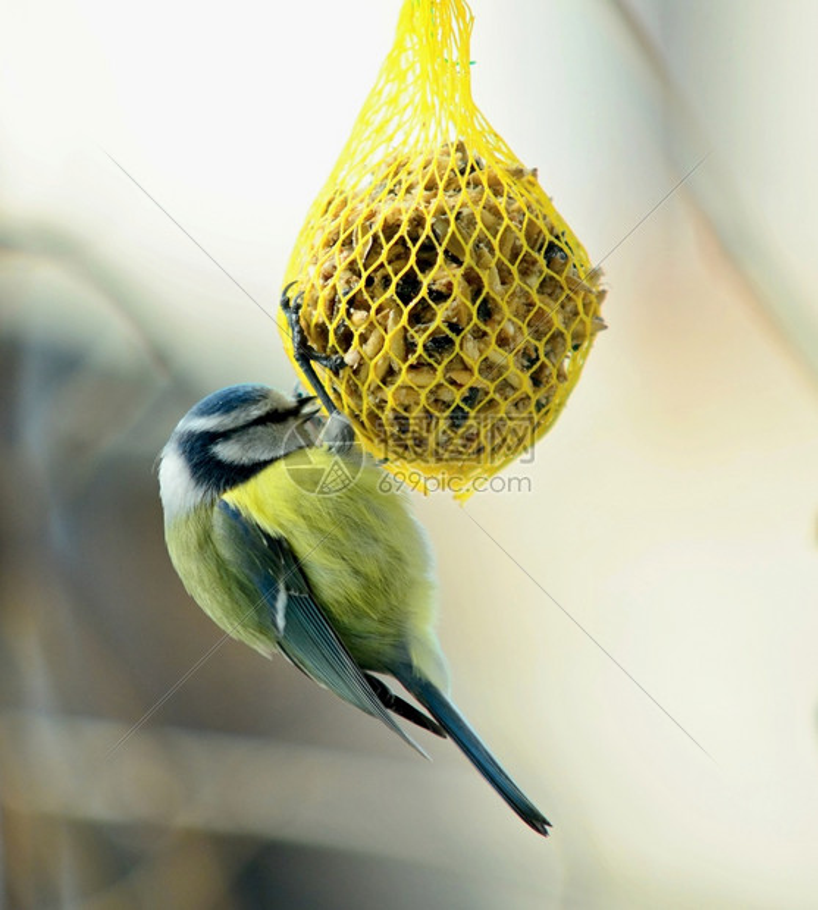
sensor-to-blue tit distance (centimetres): 27.1
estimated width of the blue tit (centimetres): 4.3
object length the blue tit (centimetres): 10.8
